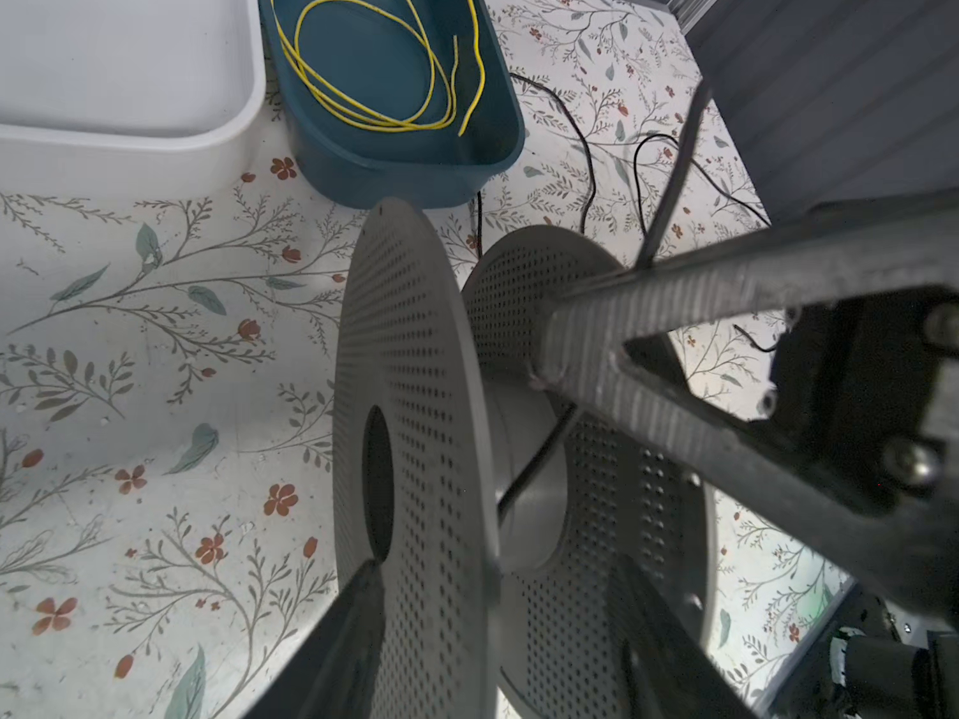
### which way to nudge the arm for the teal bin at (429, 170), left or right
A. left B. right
A

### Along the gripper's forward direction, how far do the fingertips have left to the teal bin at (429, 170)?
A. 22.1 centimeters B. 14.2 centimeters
A

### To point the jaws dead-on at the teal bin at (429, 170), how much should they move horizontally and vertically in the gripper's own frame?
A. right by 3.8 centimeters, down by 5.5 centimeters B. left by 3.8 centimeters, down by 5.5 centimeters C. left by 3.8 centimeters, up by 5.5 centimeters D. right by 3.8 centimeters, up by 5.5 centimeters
C

